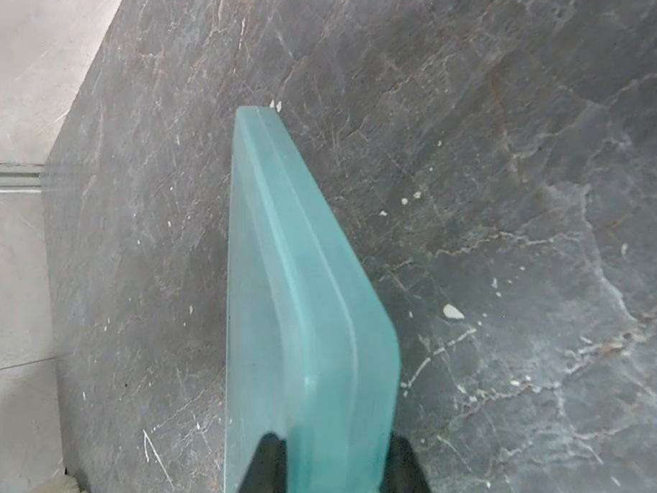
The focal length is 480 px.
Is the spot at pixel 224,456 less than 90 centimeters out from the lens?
yes

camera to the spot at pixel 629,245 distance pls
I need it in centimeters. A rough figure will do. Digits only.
14

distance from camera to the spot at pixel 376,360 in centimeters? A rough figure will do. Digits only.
8

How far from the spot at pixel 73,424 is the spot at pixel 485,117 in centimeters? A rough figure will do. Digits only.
66

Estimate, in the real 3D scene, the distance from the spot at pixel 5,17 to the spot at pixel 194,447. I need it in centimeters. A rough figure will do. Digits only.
44

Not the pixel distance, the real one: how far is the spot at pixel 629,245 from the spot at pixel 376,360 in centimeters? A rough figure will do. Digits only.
11

